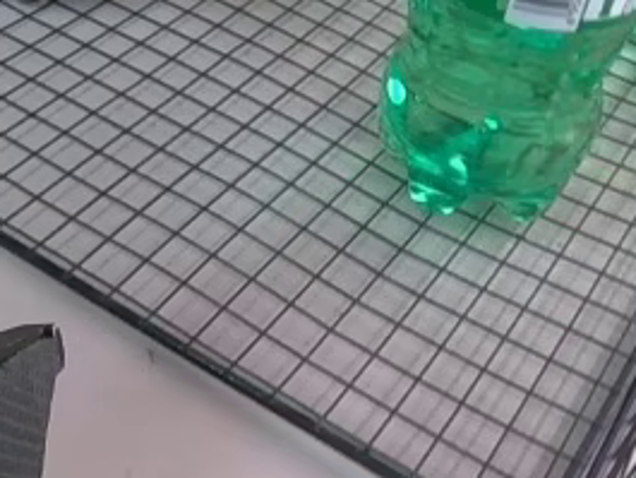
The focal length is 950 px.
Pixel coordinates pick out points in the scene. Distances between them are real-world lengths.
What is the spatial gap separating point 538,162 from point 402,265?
1.86 inches

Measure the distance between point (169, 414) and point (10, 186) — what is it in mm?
87

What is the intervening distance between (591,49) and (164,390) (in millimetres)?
133

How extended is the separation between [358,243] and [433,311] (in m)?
0.030

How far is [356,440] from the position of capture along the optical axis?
8.82 inches

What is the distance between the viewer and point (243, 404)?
0.751 ft

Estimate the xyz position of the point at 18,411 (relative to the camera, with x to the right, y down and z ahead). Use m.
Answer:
(-0.027, 0.016, 0.085)

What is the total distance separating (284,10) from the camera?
34.5cm

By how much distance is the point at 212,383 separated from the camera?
232 mm

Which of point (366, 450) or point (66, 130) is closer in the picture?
point (366, 450)

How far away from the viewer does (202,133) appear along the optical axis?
0.967 ft

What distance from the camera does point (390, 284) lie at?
26.4 centimetres

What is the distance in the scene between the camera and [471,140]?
26.0 centimetres

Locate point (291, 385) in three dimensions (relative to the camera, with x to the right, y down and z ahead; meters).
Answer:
(-0.007, 0.037, 0.235)

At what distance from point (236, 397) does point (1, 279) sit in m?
0.069

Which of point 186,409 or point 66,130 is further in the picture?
point 66,130

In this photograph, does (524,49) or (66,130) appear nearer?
(524,49)

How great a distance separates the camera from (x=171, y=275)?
252mm

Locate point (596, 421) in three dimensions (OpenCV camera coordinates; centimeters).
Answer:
(7.0, 4.6, 23.8)

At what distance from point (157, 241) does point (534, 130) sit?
0.347 ft

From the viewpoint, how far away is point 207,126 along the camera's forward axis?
0.297 metres
